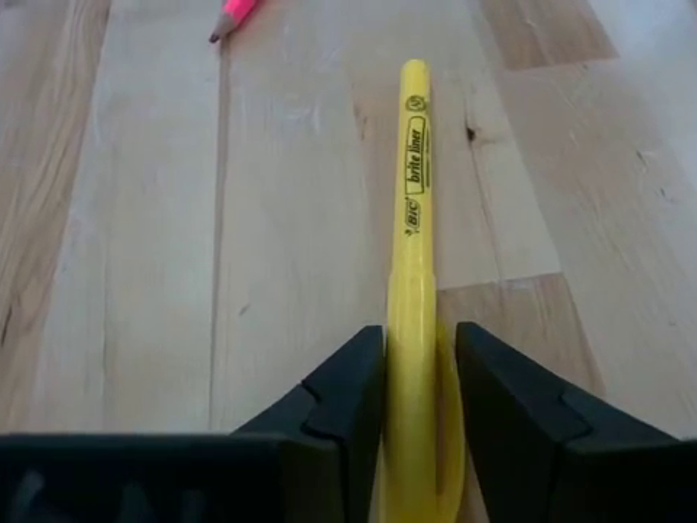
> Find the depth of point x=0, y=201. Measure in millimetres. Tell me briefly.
Roughly 147 millimeters.
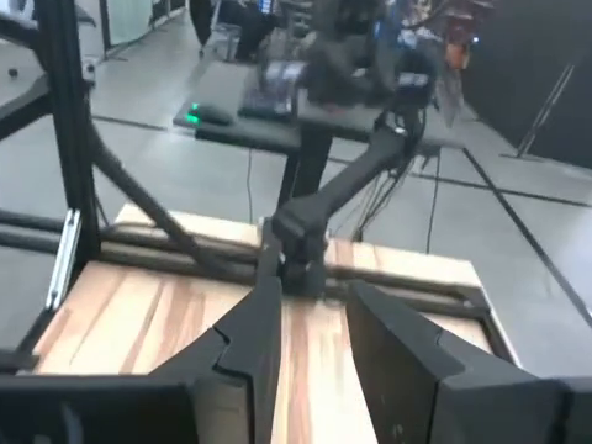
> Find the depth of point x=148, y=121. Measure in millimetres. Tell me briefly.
Roughly 3561 millimeters.
